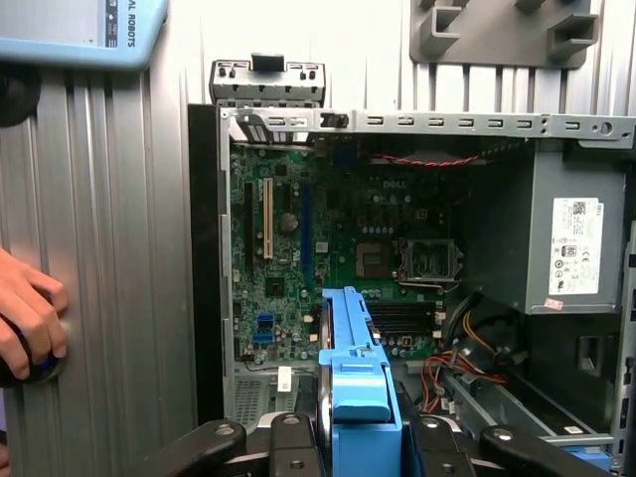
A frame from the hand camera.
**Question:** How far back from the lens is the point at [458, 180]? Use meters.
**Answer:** That's 0.433 m.

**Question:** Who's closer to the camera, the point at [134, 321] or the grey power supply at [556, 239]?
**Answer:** Closer: the grey power supply at [556, 239]

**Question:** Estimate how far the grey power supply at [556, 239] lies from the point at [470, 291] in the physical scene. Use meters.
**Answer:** roughly 0.166 m

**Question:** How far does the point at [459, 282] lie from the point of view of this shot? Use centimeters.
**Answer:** Depth: 43.2 cm.

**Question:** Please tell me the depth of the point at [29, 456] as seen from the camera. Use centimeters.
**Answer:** Somewhere near 45.3 cm.

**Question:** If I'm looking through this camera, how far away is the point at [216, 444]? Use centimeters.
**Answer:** 9.8 cm from the camera.

